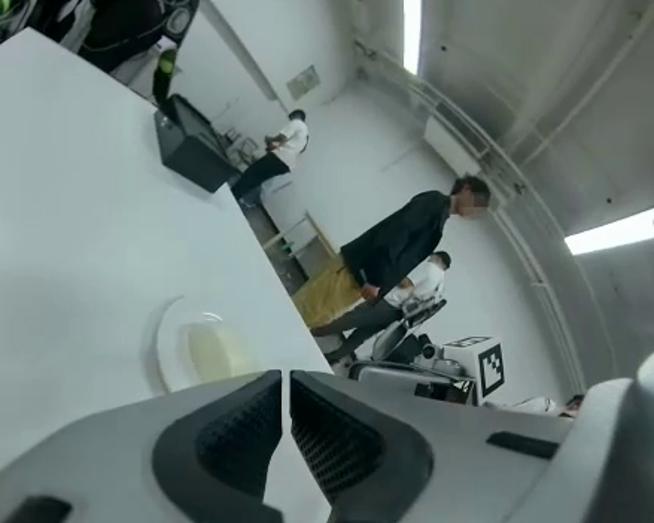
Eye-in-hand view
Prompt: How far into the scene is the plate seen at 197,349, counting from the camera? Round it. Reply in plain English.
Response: Depth: 0.2 meters.

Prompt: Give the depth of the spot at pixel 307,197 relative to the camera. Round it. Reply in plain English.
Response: 3.5 meters, roughly.

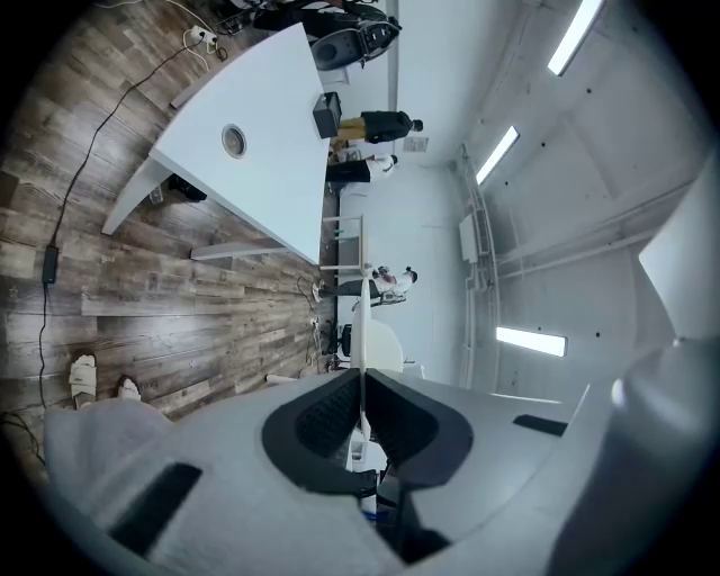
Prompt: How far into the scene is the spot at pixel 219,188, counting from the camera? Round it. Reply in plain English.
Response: Depth: 0.2 meters.

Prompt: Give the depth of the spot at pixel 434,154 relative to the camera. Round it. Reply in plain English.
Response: 3.3 meters, roughly.

